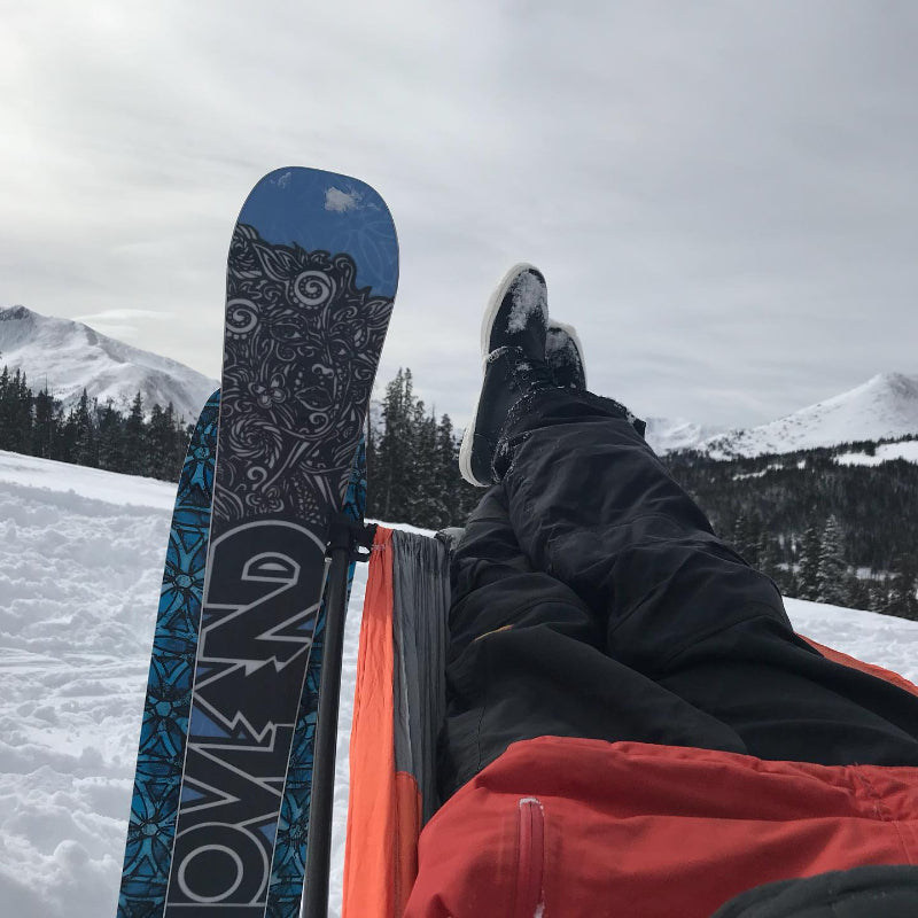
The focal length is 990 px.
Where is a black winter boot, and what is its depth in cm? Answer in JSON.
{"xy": [507, 365], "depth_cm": 121.7}
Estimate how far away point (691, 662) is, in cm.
75.5
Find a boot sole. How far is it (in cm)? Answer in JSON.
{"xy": [484, 360], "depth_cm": 125.6}
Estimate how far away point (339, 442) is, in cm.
78.0
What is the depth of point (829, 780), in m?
0.62
